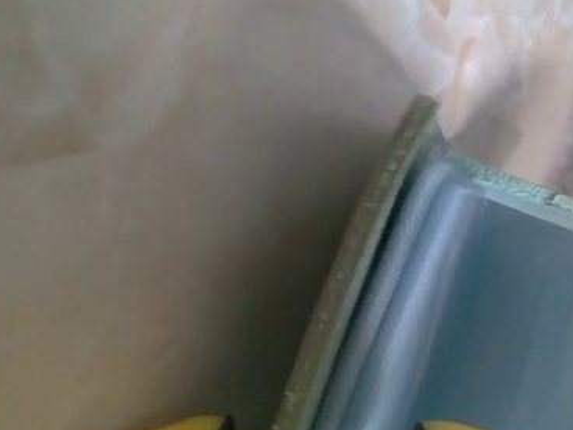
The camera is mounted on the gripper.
The point at (x=477, y=352) has a depth from the camera of 0.115 m.
Looking through the camera, the point at (x=58, y=84) is about 0.063 m away.
From the lens, the point at (x=87, y=11) is about 0.063 m away.
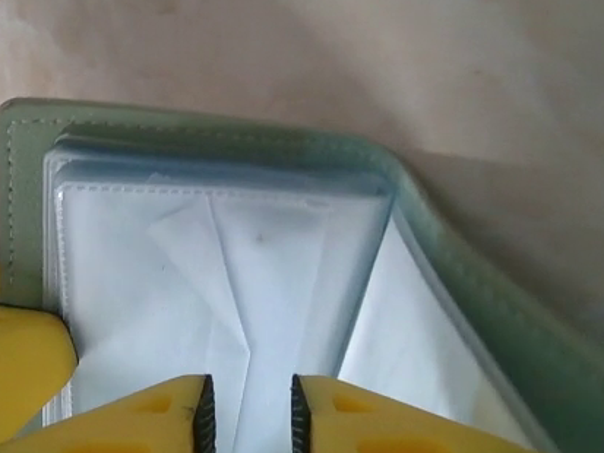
The point at (x=119, y=230) has a depth from the camera of 0.111 m.
Looking through the camera, the point at (x=163, y=414) is about 0.076 m away.
From the lens, the point at (x=154, y=167) is about 0.105 m away.
